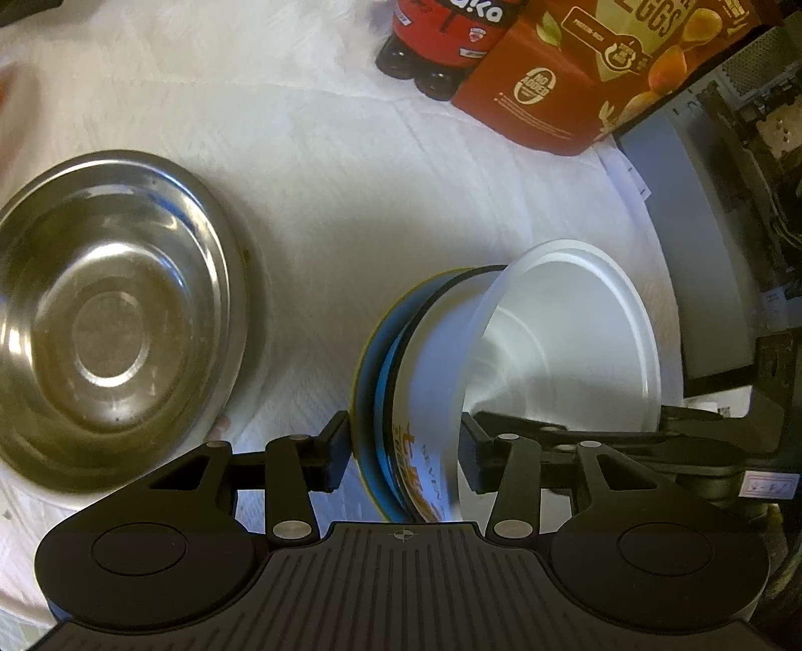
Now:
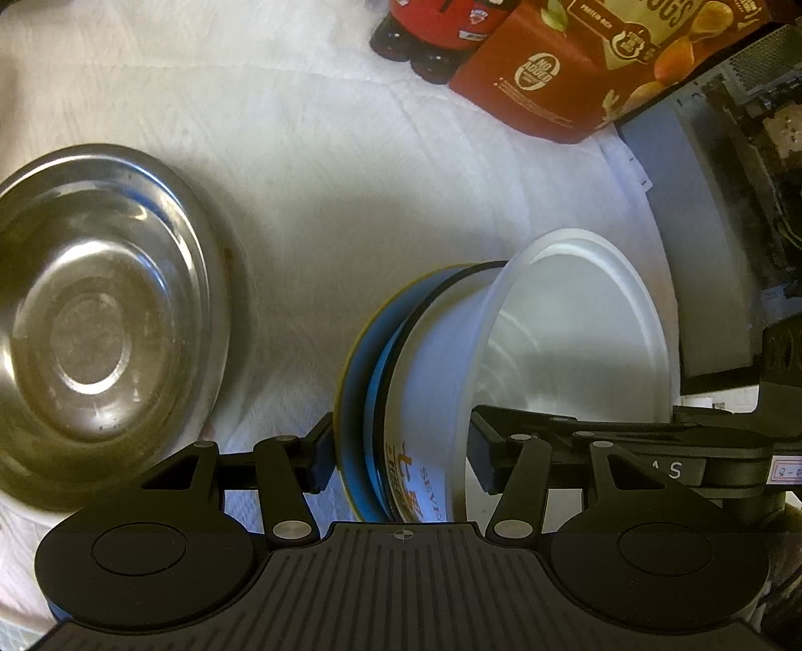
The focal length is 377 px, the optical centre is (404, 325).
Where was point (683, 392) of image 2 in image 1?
[686, 394]
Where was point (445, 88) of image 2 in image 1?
[448, 105]
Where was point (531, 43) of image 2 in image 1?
[528, 59]
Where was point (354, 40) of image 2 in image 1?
[360, 60]
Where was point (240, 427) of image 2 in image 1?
[254, 422]
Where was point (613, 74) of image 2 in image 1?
[608, 85]
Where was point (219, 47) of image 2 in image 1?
[234, 66]
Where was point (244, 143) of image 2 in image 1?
[259, 156]
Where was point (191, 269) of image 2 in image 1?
[211, 271]
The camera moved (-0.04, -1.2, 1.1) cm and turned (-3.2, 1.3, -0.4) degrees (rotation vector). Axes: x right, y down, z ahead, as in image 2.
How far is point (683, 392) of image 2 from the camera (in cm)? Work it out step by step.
Same point in image 1: (686, 394)
Lens distortion: too large to triangulate
Depth: about 31.6 cm
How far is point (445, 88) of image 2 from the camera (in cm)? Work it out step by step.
Same point in image 1: (448, 105)
Lens distortion: too large to triangulate
Depth: about 30.2 cm
